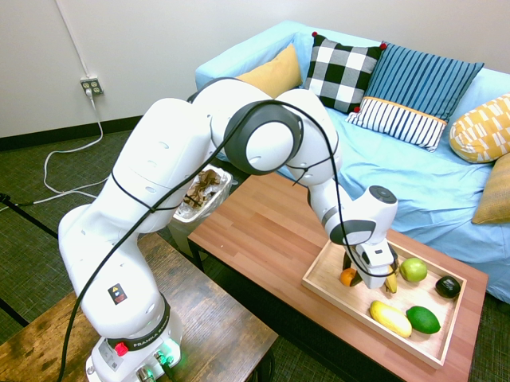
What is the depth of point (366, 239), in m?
0.758
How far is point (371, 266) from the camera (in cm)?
80.7
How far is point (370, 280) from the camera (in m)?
0.843
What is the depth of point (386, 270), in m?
0.818
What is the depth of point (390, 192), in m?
0.765
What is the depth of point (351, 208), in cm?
75.4
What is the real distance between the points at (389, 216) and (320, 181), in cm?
28.3
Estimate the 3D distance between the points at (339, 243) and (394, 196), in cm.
16.8
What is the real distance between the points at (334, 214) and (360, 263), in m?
0.216
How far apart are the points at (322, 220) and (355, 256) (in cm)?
20.1
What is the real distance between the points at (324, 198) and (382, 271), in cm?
24.0
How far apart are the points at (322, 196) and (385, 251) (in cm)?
21.5
